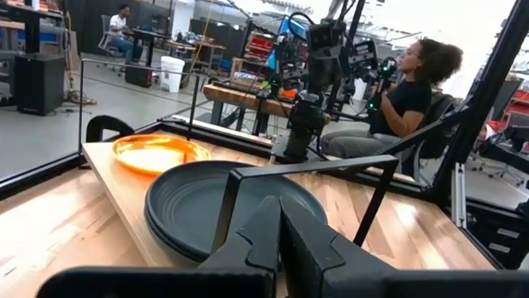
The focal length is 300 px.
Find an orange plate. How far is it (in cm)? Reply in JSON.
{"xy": [148, 153], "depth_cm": 51.4}
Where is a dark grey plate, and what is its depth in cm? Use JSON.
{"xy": [185, 191], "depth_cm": 36.5}
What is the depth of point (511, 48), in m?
0.622
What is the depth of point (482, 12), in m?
4.084
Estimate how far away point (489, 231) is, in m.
0.706
